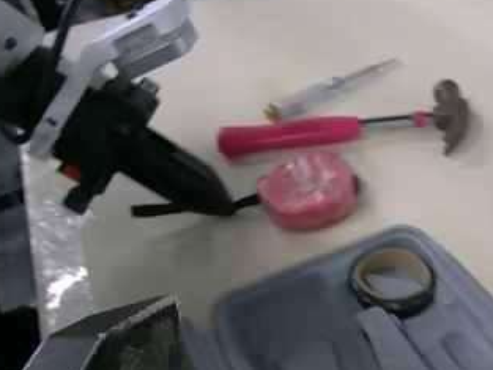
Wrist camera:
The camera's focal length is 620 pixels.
Operator: Suppose something hits the pink grip on the side next to the tape roll. Does the pink grip move right or left in the image?
Robot: Left.
Operator: To check whether a tray fits between them, you run a ruler from the pink grip toward the tape roll. Which way in the picture does it point, left or right?
Robot: Right.
Operator: With a gradient filter shading the upper part of the frame, which of the tape roll or the pink grip receives heavier shading?
Robot: The pink grip.
